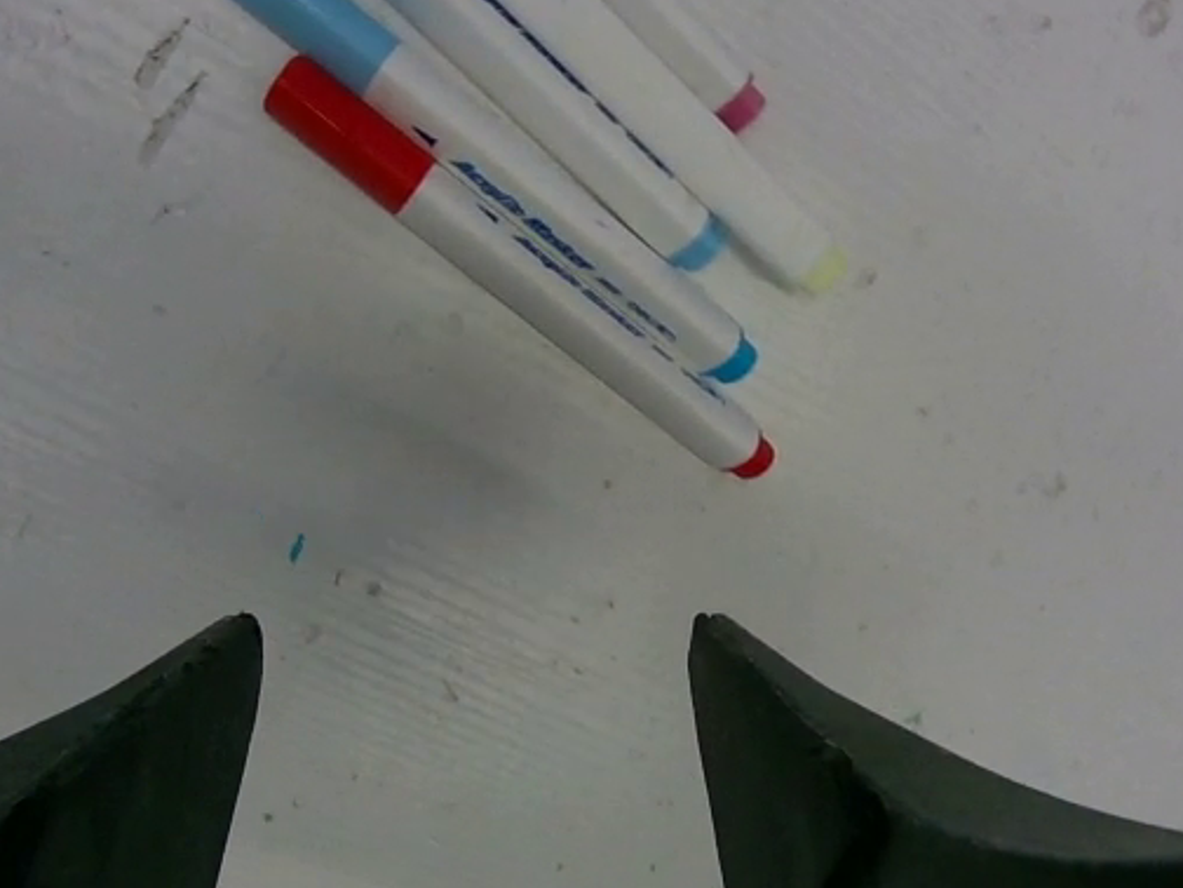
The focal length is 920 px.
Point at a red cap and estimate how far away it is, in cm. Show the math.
Position in the image: (353, 137)
Edge pixels: (277, 76), (416, 188)
Apparent span = √((416 - 277)² + (188 - 76)²) = 179 px
Physical span ≈ 3.0 cm
Depth = focal length × physical span / apparent span = 920 × 3.0 / 179 = 15.4 cm
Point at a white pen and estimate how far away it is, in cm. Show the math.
Position in the image: (480, 146)
Edge pixels: (470, 184), (516, 128)
Apparent span = √((516 - 470)² + (184 - 128)²) = 72 px
Physical span ≈ 1.4 cm
Depth = focal length × physical span / apparent span = 920 × 1.4 / 72 = 17.9 cm
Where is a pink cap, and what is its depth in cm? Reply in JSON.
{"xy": [745, 106], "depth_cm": 17.5}
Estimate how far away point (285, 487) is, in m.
0.19
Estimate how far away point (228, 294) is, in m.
0.17
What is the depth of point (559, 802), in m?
0.22
